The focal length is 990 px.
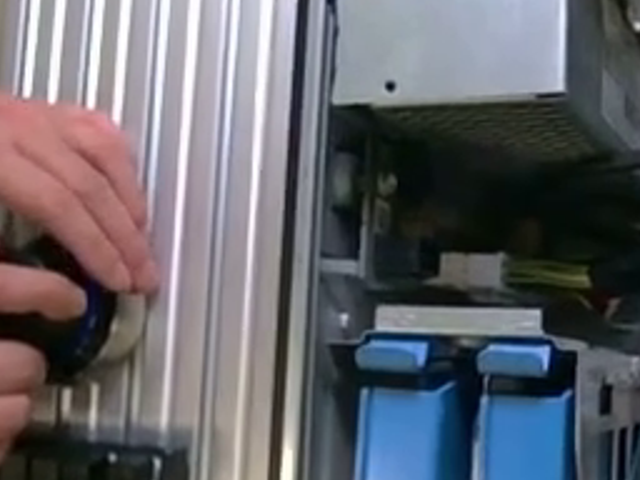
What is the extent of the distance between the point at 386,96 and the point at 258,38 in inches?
9.59

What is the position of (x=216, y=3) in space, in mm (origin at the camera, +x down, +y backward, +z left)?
(-116, -500, 49)

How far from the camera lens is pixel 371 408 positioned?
10.00 inches

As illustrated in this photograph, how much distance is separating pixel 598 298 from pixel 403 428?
0.100 meters

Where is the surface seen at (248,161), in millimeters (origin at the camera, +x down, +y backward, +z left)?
(-37, -479, 32)

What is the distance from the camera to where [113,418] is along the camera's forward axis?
492mm

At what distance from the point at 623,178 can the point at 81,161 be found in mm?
254

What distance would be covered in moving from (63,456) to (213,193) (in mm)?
136

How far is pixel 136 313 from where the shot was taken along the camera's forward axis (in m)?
0.486

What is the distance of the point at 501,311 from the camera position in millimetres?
242

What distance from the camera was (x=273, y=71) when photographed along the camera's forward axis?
480 mm

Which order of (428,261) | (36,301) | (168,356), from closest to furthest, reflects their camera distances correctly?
1. (428,261)
2. (36,301)
3. (168,356)

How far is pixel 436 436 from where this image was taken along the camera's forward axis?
24.5 cm

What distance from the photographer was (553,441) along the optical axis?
9.10 inches

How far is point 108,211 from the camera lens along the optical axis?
1.549 ft

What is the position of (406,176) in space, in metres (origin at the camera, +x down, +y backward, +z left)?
(-0.018, -0.287, -0.025)

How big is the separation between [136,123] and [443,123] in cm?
27.4

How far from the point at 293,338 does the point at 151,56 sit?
29.6 centimetres

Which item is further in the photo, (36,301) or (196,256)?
(196,256)

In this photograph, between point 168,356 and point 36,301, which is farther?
point 168,356

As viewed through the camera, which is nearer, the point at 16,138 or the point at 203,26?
the point at 16,138

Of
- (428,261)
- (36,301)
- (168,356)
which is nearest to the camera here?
(428,261)

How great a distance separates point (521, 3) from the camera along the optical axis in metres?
0.240
